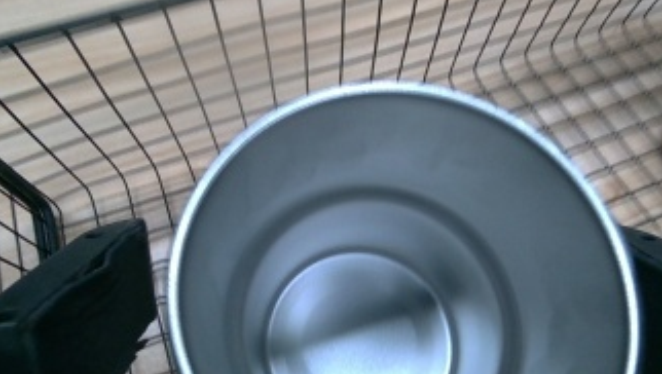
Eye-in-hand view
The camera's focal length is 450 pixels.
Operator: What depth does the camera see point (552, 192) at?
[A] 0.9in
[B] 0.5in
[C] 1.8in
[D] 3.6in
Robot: D
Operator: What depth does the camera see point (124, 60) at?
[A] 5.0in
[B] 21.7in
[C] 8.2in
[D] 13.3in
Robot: C
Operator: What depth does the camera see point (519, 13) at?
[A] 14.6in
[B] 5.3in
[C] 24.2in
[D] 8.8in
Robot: D
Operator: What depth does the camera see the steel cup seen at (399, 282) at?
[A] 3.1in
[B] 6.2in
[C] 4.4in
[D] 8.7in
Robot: B
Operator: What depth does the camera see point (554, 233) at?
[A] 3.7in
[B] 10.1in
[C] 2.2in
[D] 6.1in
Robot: A
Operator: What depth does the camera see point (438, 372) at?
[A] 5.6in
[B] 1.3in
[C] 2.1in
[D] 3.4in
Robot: A
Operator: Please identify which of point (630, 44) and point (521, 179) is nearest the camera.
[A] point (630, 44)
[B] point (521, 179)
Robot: B
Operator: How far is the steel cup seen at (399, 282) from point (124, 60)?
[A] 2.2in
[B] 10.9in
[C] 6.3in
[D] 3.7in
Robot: C
